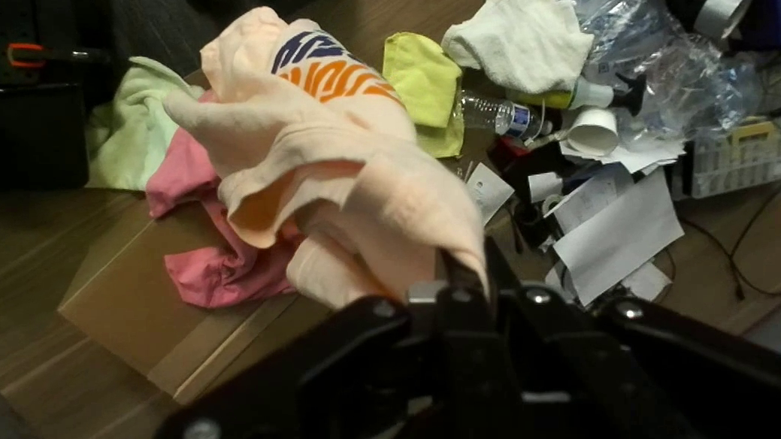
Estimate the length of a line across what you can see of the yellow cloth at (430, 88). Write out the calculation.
Physical size ≈ 24.2 cm
Opposite edges: (400, 32), (461, 147)
Size in pixels = √((461 − 400)² + (147 − 32)²) = 130 px
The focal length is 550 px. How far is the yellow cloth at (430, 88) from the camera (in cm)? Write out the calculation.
Depth = focal length × physical size / size in pixels = 550 × 24.2 / 130 = 102.4 cm
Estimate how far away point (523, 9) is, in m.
0.996
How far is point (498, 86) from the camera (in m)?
1.026
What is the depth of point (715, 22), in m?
1.004
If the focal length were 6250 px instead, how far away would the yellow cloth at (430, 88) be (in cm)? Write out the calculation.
Depth = focal length × physical size / size in pixels = 6250 × 24.2 / 130 = 1163.5 cm
